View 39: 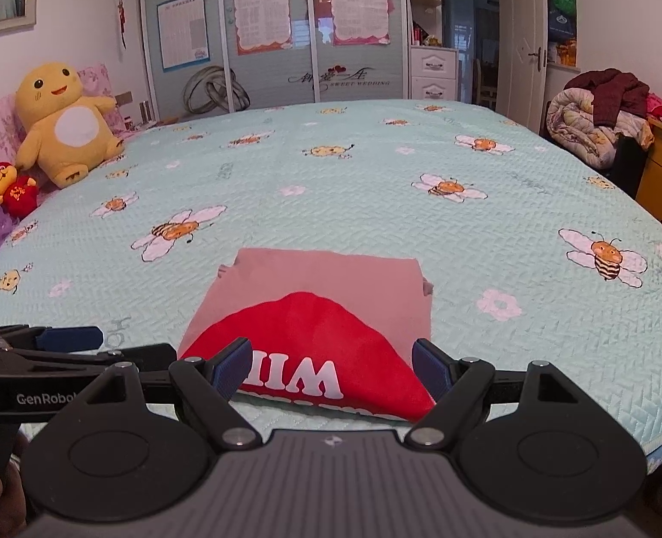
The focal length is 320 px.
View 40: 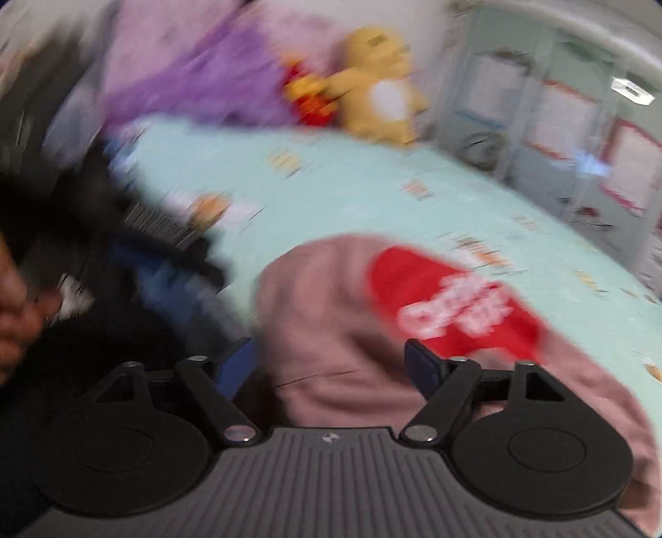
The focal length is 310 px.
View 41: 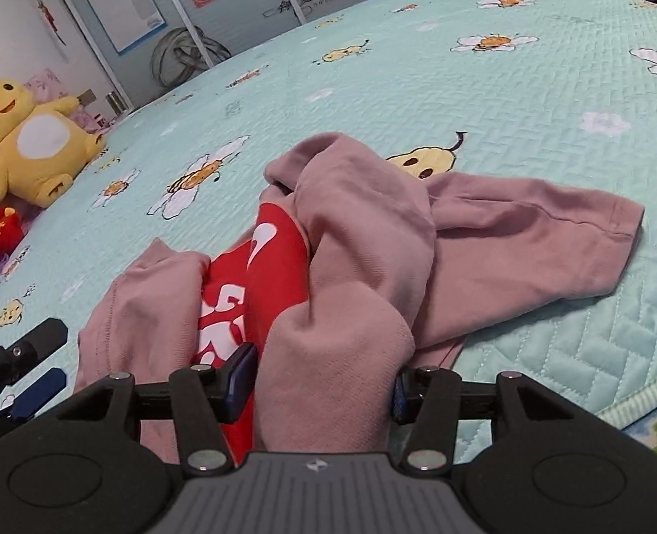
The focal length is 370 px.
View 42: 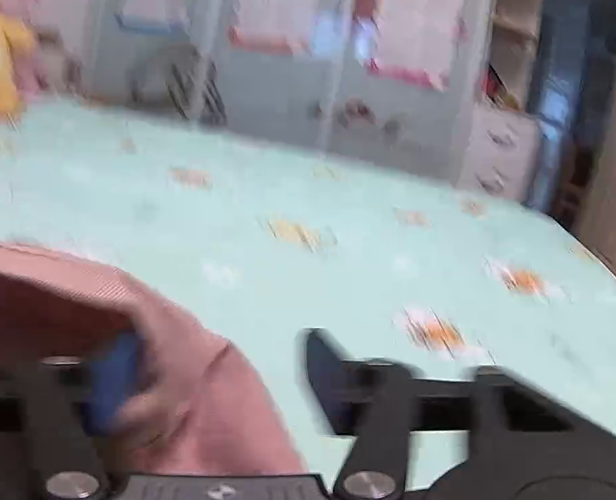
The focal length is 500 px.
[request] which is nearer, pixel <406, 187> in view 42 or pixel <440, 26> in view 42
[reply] pixel <406, 187> in view 42
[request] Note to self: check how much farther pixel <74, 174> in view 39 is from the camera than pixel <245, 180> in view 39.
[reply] approximately 0.257 m
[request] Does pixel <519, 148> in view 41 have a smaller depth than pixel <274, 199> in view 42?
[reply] yep
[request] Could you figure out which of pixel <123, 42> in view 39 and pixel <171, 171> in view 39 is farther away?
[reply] pixel <123, 42> in view 39
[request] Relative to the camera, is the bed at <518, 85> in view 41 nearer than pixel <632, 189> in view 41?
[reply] nope
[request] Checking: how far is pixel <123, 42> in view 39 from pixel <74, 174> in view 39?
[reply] approximately 1.497 m
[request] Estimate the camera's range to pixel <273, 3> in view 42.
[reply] approximately 2.323 m
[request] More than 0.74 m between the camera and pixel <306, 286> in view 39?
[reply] nope
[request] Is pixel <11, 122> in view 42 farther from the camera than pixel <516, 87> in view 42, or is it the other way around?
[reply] pixel <516, 87> in view 42
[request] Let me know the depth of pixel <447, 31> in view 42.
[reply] approximately 2.259 m
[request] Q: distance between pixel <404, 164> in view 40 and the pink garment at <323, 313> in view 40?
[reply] approximately 0.927 m
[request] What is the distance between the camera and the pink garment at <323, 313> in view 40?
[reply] approximately 0.267 m
